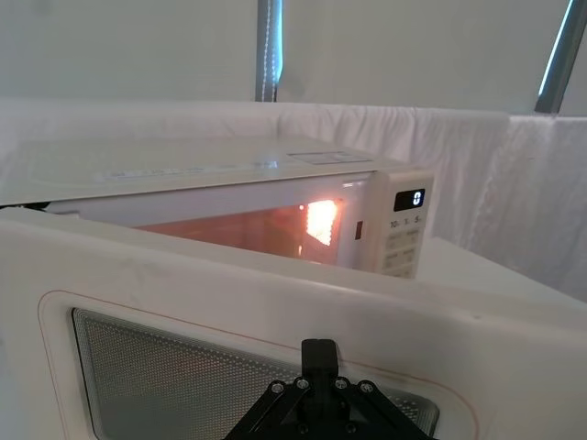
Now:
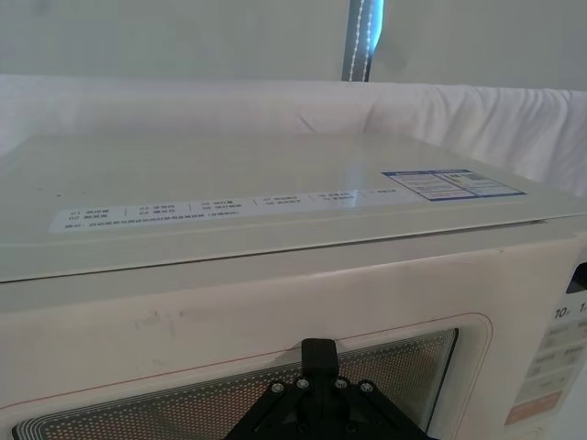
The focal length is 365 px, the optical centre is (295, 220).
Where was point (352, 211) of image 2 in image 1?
[266, 165]
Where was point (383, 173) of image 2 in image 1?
[287, 154]
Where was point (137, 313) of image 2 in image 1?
[163, 199]
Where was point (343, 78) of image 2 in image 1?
[257, 102]
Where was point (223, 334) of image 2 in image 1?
[204, 214]
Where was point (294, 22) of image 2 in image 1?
[215, 60]
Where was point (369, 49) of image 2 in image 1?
[274, 79]
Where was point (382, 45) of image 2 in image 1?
[283, 77]
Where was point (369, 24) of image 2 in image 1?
[273, 61]
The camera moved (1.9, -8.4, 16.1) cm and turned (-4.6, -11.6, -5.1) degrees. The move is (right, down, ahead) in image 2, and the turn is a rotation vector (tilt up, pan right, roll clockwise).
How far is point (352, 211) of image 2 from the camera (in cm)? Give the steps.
Same point in image 1: (266, 165)
Lens distortion: small
Without the rotation = (266, 165) rotated by (4.6, 11.6, 5.1) degrees = (347, 135)
Disparity in y = 135 - 211 = -76 px
Pixels from centre = 135 - 220 = -85 px
Depth = (focal length * move down - pixels from centre * move ahead) / disparity = (365 * (-8.4) - (-85) * 16.1) / (-76) = (-3066 - (-1368.5)) / (-76) = -1697.5 / (-76) = 22.3 cm
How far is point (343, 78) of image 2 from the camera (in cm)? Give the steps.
Same point in image 1: (257, 102)
Lens distortion: small
Without the rotation = (257, 102) rotated by (4.6, 11.6, 5.1) degrees = (343, 69)
Disparity in y = 69 - 78 = -9 px, too small to triangulate
Depth ≈ 68.5 cm
